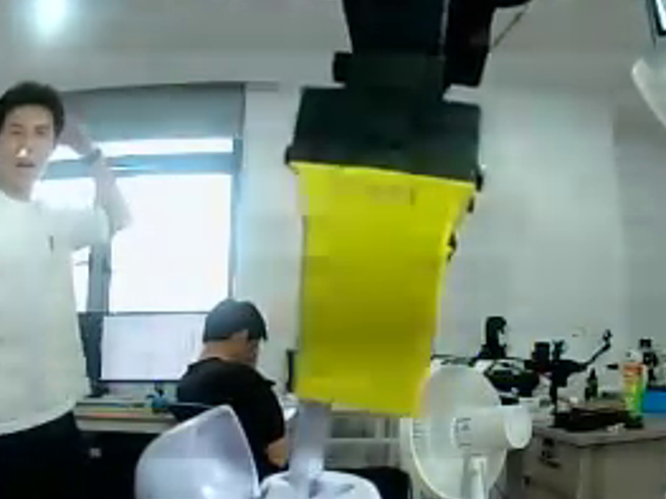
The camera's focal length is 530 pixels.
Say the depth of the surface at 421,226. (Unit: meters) 0.08 m.
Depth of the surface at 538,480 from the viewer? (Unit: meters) 1.53 m.
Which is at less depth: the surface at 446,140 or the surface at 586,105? The surface at 446,140.
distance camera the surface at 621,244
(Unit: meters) 2.90 m.
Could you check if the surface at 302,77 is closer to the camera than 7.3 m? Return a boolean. True
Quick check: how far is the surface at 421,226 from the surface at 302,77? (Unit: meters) 3.14 m.
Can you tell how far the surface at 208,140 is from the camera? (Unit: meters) 3.06 m.
